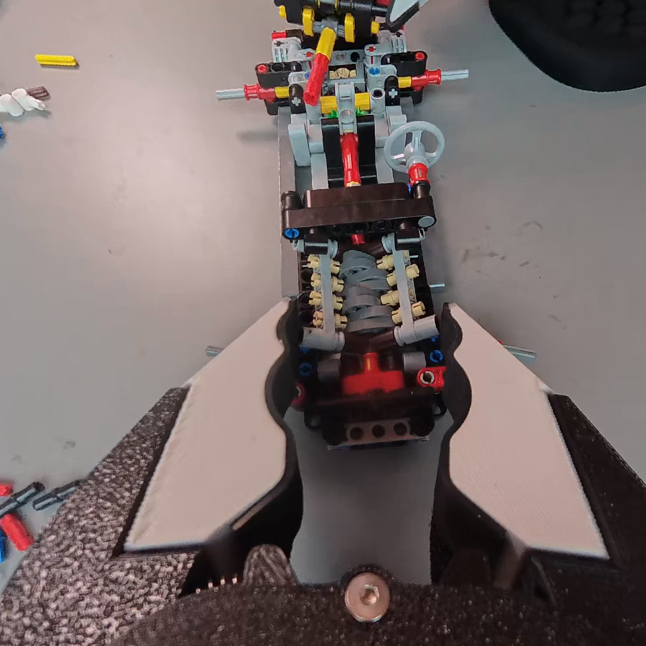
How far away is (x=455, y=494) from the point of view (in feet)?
0.21

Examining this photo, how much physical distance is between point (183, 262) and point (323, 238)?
0.303ft

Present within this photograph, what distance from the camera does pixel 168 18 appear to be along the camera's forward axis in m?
0.28

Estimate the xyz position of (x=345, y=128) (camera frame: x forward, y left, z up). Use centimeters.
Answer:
(17.9, -1.2, 8.6)

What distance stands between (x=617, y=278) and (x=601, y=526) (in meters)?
0.16

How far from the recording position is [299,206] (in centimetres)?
14.7

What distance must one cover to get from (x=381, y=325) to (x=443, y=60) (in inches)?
7.67

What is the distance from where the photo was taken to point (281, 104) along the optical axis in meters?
0.22

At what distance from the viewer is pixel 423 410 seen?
132 millimetres

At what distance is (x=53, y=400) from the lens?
181 millimetres

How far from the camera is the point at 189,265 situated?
201 millimetres

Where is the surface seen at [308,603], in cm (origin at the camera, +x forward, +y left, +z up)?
(4.9, 0.2, -3.7)

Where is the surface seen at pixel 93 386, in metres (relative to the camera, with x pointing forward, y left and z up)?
(0.182, 0.097, -0.028)

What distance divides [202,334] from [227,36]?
0.666 ft

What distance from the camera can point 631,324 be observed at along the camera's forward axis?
16.0cm

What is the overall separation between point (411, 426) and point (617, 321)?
0.11m

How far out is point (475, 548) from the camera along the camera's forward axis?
0.06m
